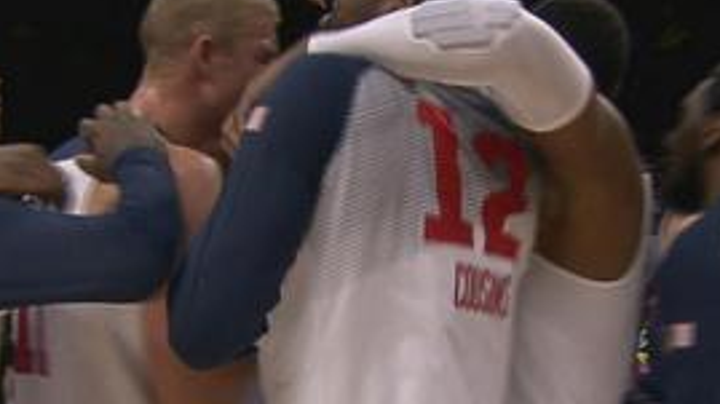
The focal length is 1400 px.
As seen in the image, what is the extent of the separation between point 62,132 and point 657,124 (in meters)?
7.66

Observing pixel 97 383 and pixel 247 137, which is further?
pixel 97 383

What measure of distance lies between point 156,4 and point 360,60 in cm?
50

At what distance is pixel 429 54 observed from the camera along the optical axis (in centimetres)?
141

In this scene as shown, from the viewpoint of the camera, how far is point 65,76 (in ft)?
55.4

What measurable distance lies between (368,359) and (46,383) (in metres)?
0.53

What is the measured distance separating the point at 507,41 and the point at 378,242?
268mm

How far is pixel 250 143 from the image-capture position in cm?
149

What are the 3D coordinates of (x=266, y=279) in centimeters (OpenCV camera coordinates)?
(-10, 8, 146)

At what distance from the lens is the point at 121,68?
16.2 meters

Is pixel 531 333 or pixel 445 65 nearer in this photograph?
pixel 445 65

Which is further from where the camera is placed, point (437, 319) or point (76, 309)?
point (76, 309)

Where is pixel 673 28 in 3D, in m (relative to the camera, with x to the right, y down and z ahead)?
(4.06, -2.25, 18.13)

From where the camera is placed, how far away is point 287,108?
149 cm

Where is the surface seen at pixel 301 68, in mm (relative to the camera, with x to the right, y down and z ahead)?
(-63, -144, 1514)

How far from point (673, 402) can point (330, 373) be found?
20.5 inches

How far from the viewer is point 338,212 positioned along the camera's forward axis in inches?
59.6

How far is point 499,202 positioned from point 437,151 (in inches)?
3.8

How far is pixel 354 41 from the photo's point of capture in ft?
4.87

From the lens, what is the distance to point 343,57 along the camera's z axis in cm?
151

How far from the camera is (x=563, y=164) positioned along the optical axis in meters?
1.60
